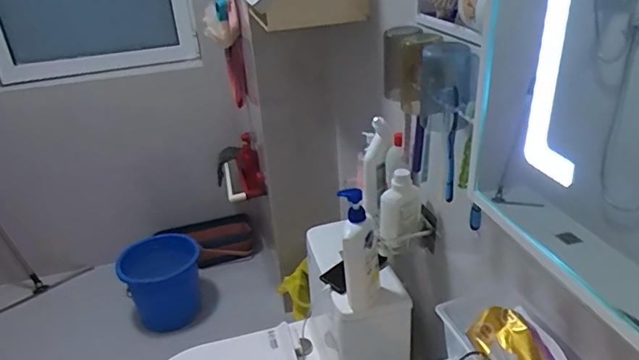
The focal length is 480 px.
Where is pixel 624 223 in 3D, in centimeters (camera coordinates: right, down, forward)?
(150.0, 21.6, 238.6)

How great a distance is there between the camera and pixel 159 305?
2045 mm

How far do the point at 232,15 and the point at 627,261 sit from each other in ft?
7.246

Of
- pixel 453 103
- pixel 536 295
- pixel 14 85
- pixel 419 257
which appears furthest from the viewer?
pixel 14 85

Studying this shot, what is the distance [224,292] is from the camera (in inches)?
90.95

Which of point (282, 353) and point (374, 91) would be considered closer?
point (282, 353)

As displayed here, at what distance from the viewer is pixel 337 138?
2.085 m

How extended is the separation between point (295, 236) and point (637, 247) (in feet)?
5.491

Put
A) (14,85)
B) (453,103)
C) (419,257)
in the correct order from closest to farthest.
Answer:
1. (453,103)
2. (419,257)
3. (14,85)

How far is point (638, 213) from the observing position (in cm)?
235.3

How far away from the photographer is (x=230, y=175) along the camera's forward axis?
2063 mm

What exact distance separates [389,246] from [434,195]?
0.504ft

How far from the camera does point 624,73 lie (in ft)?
7.296

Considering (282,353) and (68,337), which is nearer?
(282,353)

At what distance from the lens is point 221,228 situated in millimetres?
2383

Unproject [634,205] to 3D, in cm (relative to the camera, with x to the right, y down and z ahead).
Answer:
(151.6, 12.0, 233.3)

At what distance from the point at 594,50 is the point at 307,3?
163.6 centimetres

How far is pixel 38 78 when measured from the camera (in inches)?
74.71

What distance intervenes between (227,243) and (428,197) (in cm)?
145.6

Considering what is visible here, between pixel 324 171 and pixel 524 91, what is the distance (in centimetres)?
120.4

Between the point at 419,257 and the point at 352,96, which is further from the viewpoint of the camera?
the point at 352,96

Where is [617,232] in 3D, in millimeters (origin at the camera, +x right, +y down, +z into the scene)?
(1489, 262, 2419)

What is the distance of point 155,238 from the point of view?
2.076 m
